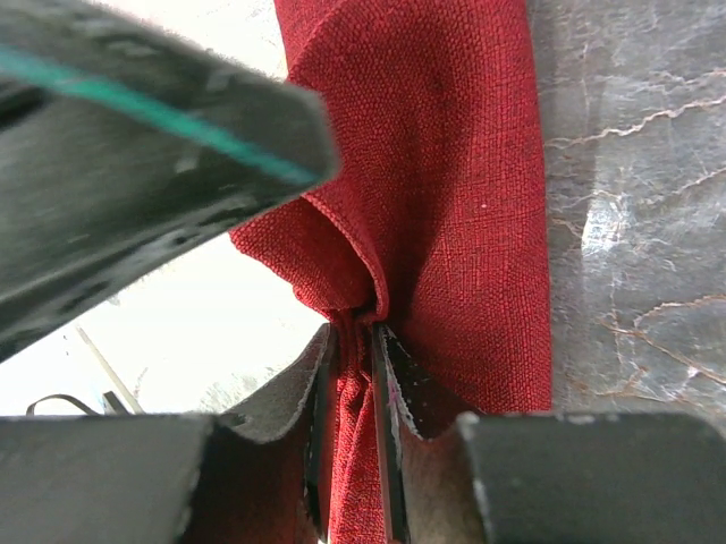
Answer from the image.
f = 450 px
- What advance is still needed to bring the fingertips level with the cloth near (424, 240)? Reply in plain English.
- The forward offset of the cloth near (424, 240) from the gripper's fingertips along the approach axis is 6 millimetres.
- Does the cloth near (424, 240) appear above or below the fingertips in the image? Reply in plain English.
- The cloth near (424, 240) appears above the fingertips in the image.
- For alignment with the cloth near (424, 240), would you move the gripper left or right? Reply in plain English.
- With the gripper as reference, the cloth near (424, 240) sits to the right.
